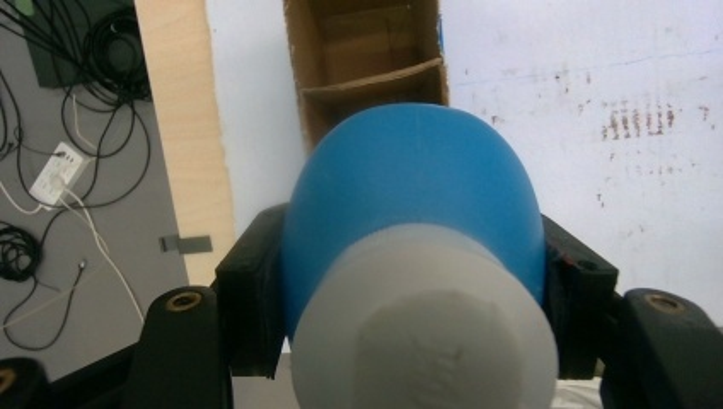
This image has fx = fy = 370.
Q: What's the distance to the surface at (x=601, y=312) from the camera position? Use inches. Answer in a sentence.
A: The camera is separated from the surface at (x=601, y=312) by 2.9 in.
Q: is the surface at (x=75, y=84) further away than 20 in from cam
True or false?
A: True.
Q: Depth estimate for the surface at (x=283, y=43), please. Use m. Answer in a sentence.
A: Measured from the camera, the surface at (x=283, y=43) is 0.412 m away.
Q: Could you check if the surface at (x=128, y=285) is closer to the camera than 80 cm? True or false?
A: False.
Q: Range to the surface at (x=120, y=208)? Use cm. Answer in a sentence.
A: Along the camera's viewing axis, the surface at (x=120, y=208) is 116.4 cm out.
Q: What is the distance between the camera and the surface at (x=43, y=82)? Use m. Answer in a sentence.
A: The depth of the surface at (x=43, y=82) is 1.093 m.
